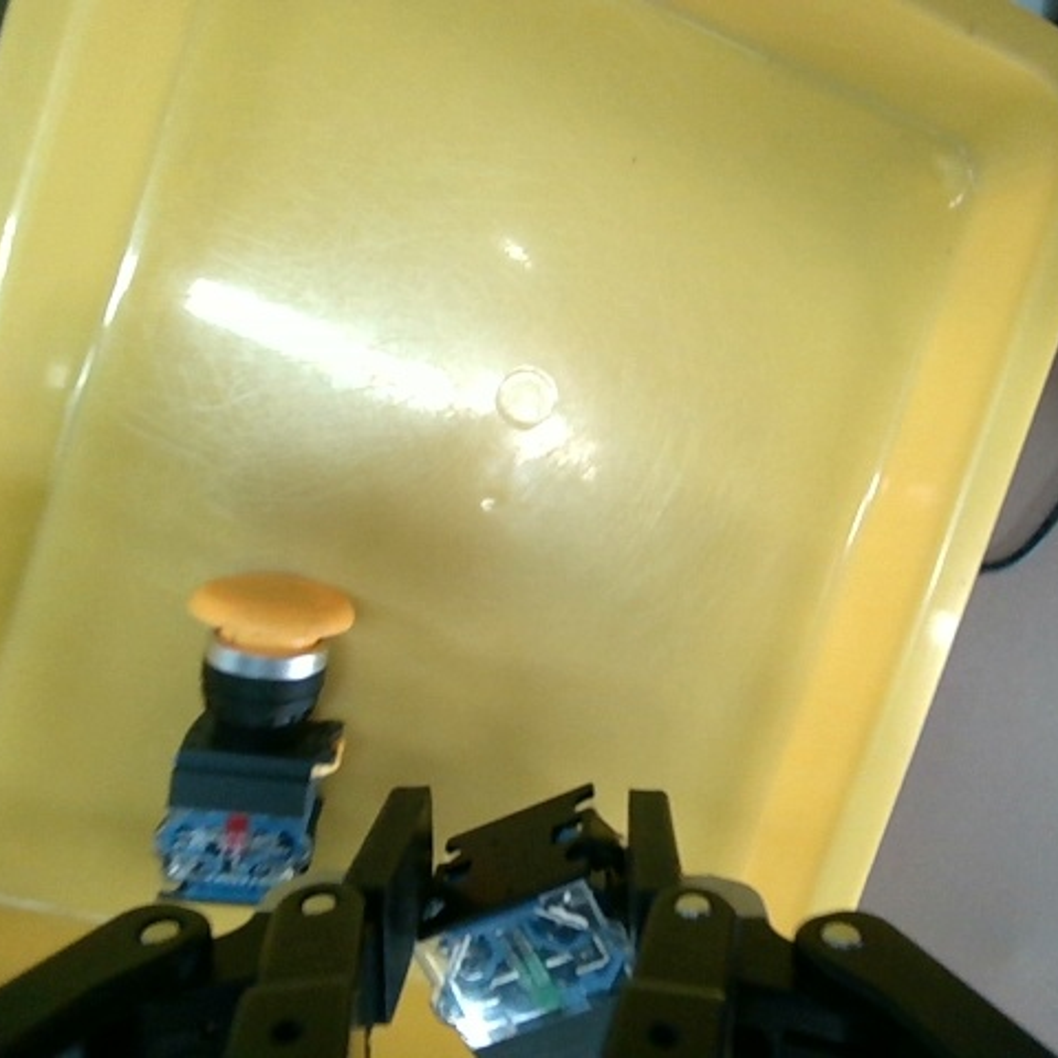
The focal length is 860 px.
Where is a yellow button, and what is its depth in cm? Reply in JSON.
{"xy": [278, 616], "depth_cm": 21.0}
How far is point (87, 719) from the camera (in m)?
0.23
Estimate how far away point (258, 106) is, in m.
0.21
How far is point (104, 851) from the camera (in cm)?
23.2
